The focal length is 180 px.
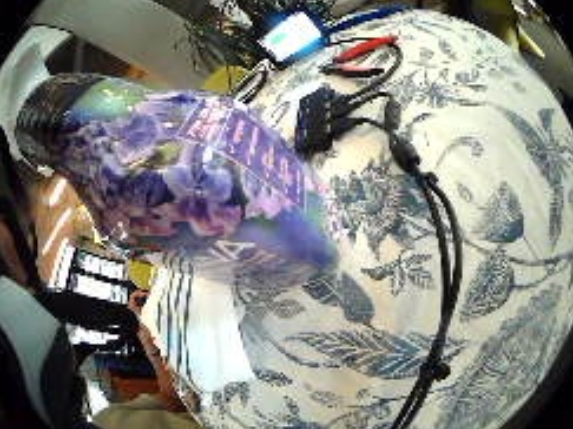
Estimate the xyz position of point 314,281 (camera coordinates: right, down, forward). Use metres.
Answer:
(0.023, 0.056, 0.145)

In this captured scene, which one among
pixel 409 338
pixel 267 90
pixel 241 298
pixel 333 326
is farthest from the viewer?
pixel 267 90

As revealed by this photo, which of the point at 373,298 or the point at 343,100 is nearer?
the point at 373,298

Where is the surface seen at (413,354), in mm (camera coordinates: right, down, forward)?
(79, 89, 79)

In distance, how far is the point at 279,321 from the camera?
15.0cm

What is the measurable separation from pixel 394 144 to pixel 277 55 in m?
0.367

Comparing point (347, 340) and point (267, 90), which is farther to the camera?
point (267, 90)

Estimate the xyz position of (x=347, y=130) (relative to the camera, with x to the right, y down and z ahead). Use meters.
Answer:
(0.066, -0.090, 0.178)

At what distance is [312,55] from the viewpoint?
0.299 metres

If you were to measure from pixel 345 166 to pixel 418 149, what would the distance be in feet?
0.224

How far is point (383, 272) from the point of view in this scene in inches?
4.53

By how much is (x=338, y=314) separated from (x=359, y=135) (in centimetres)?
16.5

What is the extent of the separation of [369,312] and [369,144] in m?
0.144

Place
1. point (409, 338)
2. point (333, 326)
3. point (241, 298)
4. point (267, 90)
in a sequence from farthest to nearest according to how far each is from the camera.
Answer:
1. point (267, 90)
2. point (241, 298)
3. point (333, 326)
4. point (409, 338)

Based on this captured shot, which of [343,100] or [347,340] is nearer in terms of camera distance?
[347,340]

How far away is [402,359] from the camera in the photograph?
0.083 m

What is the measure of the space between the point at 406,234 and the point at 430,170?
54 millimetres

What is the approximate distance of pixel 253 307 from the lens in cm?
17.3

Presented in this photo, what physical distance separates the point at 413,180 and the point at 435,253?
2.26 inches

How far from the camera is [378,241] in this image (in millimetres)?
125

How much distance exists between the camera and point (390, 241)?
0.391ft

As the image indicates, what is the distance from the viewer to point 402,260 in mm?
109

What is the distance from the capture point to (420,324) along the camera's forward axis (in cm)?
8.6
